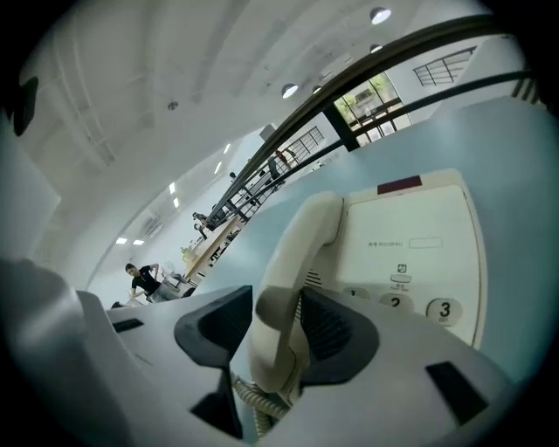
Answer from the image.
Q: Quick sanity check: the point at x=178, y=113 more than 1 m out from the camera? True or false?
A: true
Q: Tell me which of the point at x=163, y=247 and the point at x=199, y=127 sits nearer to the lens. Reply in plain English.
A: It looks like the point at x=199, y=127 is nearer.
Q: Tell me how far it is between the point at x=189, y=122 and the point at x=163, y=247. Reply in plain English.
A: 5.94 m or so.
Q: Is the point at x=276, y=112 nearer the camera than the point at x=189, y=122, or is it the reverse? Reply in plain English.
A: That would be the point at x=189, y=122.
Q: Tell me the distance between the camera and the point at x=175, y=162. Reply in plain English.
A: Estimated at 2.49 m.
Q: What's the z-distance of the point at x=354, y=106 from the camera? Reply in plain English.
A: Roughly 4.66 m from the viewpoint.
